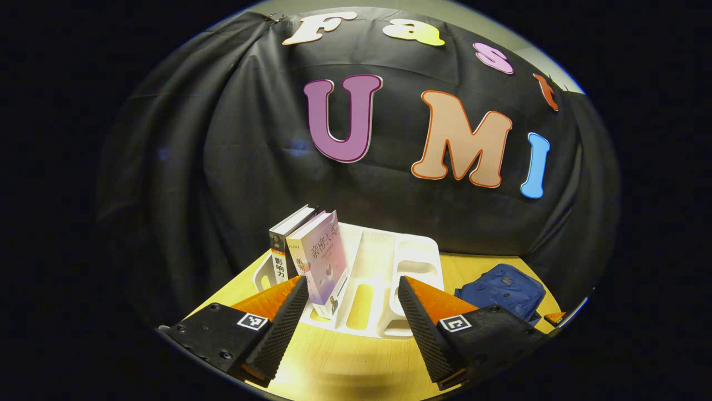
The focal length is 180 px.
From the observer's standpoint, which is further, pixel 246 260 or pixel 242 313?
pixel 246 260

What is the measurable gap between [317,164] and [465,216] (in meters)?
0.56

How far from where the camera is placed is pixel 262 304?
8.2cm

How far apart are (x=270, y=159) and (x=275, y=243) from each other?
0.44m

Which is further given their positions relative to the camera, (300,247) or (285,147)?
(285,147)

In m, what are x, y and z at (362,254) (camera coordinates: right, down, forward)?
(0.017, 0.154, 0.462)

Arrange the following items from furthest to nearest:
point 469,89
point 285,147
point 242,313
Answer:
point 285,147 > point 469,89 > point 242,313

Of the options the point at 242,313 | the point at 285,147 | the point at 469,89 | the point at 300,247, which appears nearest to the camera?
the point at 242,313

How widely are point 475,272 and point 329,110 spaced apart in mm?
825

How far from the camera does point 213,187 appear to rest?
0.54m

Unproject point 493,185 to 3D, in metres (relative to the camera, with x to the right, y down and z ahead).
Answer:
(0.473, -0.074, 0.476)

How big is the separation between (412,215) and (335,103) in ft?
1.60

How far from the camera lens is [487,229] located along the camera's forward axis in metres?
0.55

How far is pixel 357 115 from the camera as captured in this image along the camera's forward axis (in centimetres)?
44.7

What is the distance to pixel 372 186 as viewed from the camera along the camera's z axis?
56.8 centimetres

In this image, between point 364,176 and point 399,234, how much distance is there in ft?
0.80

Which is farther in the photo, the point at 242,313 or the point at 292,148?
the point at 292,148

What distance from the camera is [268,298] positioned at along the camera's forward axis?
0.09 m

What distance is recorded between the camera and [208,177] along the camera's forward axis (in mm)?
517

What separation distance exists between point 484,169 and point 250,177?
0.83m

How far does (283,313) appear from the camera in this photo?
0.08 m

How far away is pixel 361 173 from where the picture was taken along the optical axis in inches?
21.82

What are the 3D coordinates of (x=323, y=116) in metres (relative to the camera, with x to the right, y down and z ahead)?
(-0.101, -0.311, 0.485)
